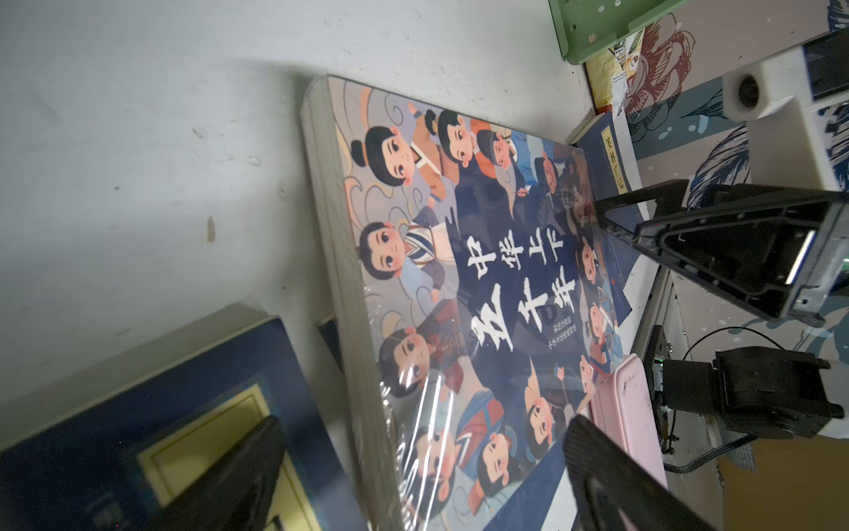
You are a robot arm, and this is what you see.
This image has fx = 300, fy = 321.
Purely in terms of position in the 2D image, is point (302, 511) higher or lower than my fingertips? lower
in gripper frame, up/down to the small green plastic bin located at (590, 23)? 15.9cm up
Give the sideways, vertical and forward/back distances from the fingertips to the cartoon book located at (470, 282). 2.4cm right, 1.6cm up and 5.8cm forward
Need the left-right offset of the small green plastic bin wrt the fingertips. 19.6cm right
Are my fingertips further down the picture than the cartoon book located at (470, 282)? yes
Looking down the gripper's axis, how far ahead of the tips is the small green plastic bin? roughly 35.0cm
